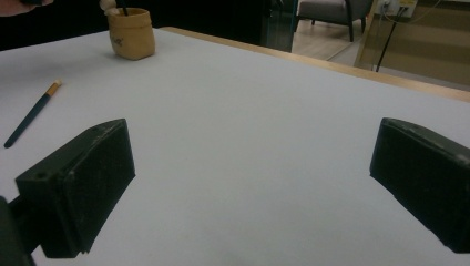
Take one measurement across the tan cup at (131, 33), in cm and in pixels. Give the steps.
Actual span ≈ 7.9 cm
Opposite edges: (110, 38), (152, 29)
Span in pixels = √((152 − 110)² + (38 − 29)²) = 43 px
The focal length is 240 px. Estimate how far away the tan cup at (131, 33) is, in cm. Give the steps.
Depth = focal length × actual span / span in pixels = 240 × 7.9 / 43 = 44.1 cm
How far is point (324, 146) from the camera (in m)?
0.247
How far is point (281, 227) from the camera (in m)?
0.173
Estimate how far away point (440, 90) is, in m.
0.393
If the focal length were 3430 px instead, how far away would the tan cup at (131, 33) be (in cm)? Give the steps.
Depth = focal length × actual span / span in pixels = 3430 × 7.9 / 43 = 630.2 cm
